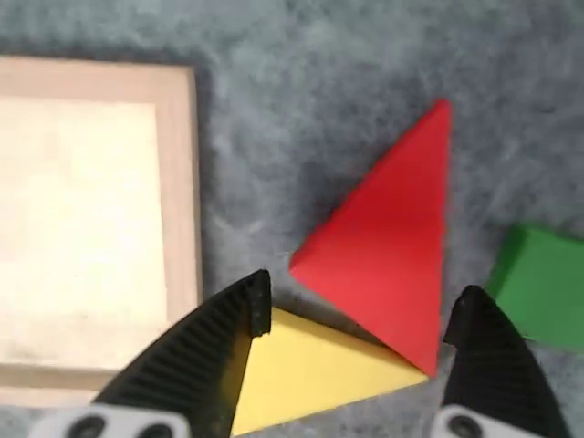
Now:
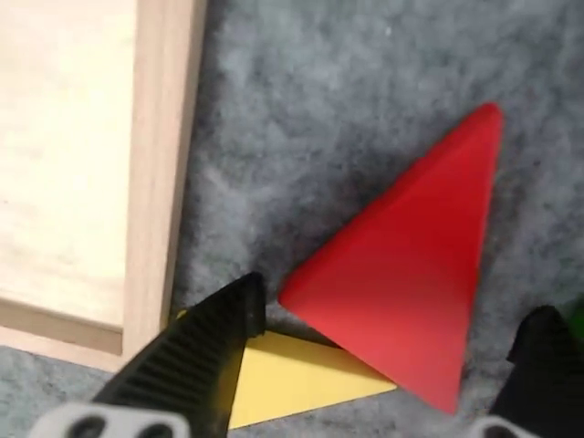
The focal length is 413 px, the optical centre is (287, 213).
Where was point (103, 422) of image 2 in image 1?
on the gripper
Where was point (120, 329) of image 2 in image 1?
hidden
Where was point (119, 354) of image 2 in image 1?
hidden
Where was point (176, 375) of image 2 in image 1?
on the gripper
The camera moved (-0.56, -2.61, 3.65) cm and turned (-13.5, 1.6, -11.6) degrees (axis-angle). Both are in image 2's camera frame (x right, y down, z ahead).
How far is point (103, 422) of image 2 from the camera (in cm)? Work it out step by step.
Match in image 1: it moves with the camera, so can't triangulate
Estimated depth ≈ 7.2 cm
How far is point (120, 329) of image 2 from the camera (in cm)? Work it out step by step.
Match in image 1: hidden, so can't triangulate
Estimated depth ≈ 13.7 cm
